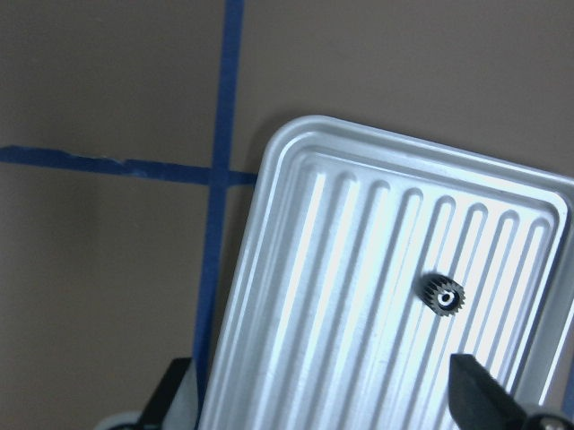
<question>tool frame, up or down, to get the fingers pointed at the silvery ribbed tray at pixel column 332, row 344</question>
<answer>down</answer>
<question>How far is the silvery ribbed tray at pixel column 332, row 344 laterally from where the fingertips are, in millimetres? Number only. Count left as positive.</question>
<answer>-14</answer>
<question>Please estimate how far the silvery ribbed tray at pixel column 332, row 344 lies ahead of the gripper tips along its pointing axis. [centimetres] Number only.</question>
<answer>8.9</answer>
